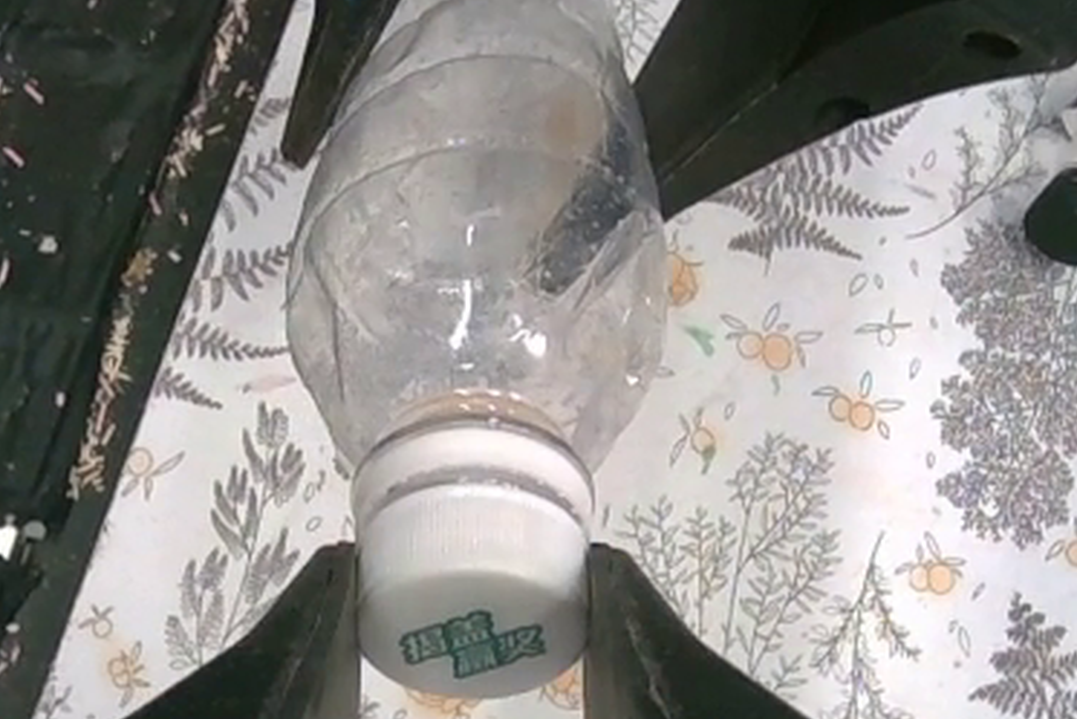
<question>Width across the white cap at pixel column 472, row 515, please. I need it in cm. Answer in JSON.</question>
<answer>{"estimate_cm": 2.7}</answer>
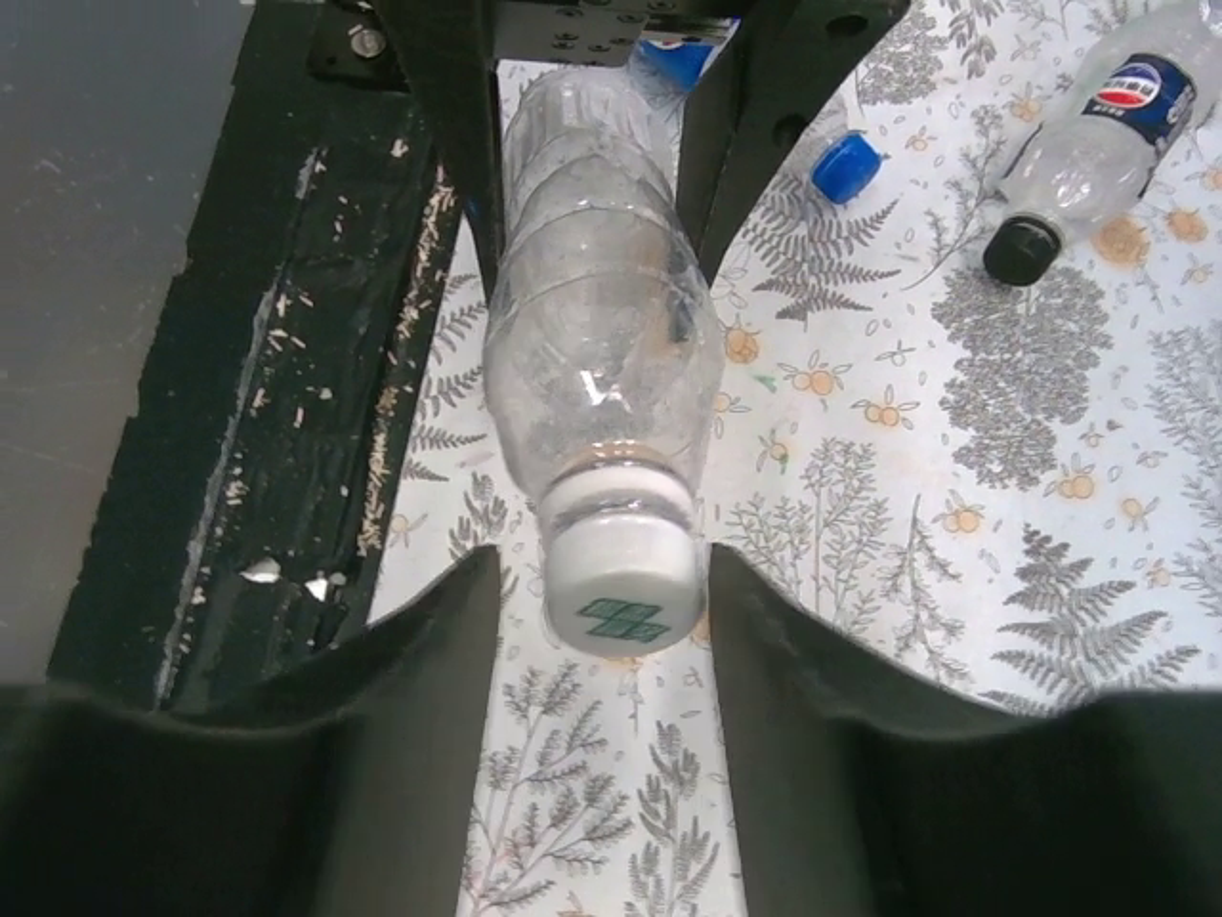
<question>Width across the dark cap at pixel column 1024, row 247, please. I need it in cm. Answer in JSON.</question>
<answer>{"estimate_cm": 3.0}</answer>
